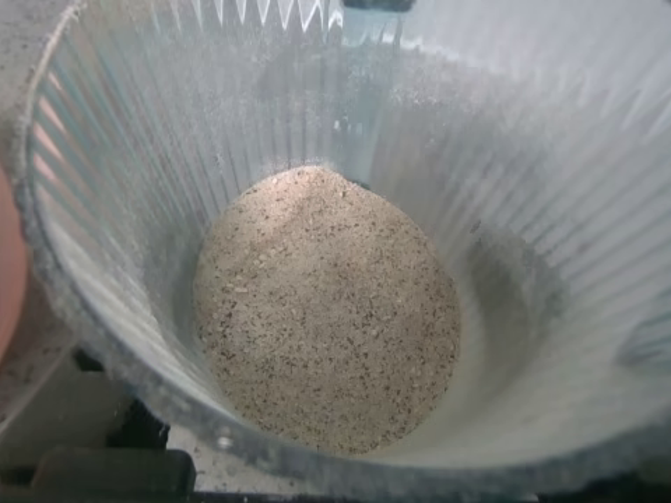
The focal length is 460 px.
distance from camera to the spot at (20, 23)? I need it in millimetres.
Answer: About 238 mm.
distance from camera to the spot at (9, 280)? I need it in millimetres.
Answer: About 126 mm.
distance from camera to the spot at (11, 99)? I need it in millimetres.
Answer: About 214 mm.
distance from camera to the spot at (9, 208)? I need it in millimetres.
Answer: About 126 mm.
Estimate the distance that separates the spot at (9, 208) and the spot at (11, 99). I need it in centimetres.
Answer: About 12.7 cm.
